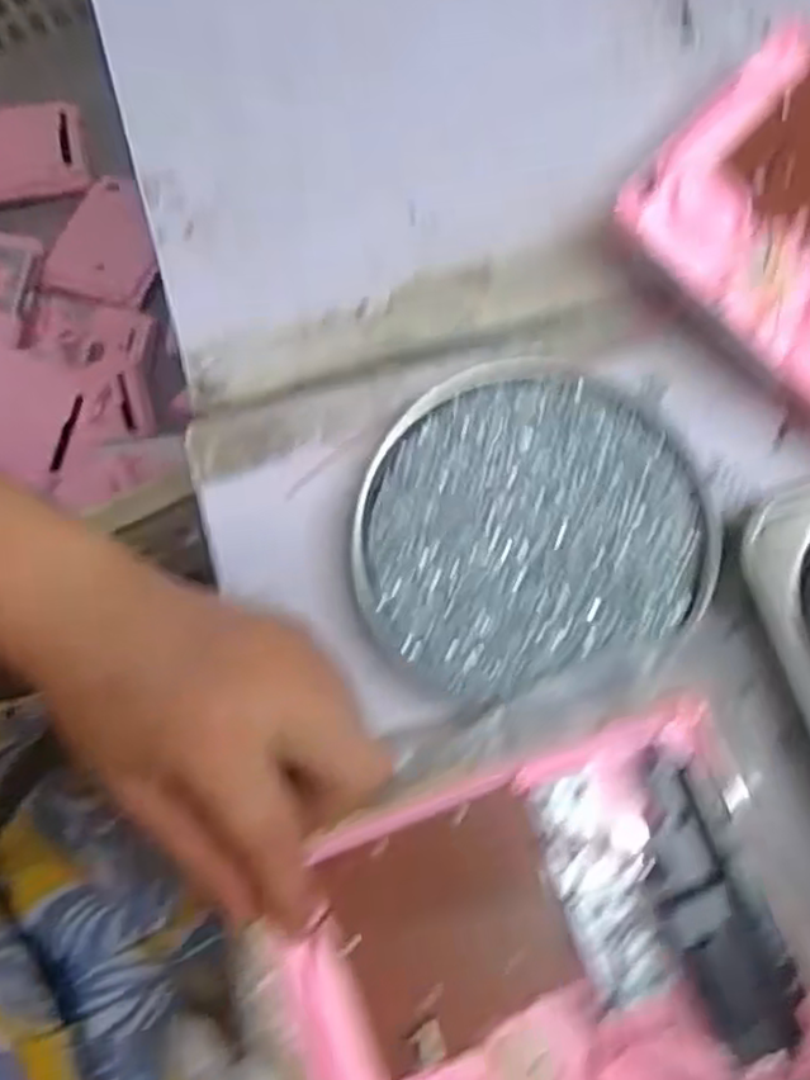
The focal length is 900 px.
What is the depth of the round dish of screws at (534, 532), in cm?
34.7
